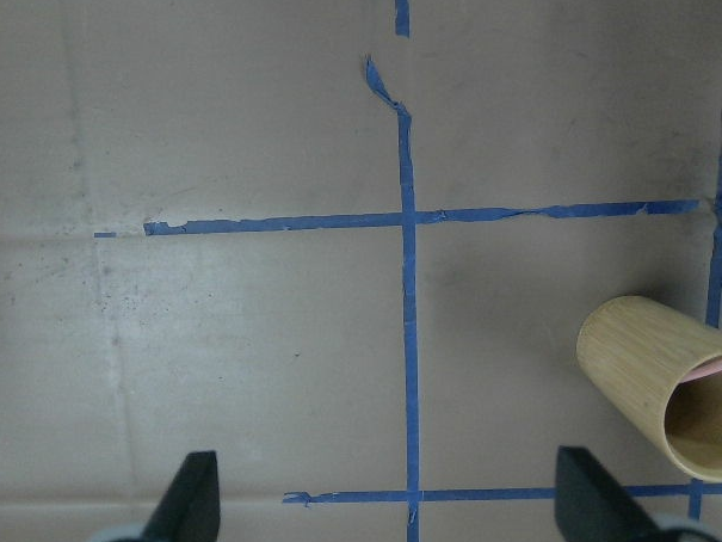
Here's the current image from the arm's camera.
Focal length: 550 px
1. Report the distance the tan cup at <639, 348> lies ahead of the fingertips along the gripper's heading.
19.5 centimeters
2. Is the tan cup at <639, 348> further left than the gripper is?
No
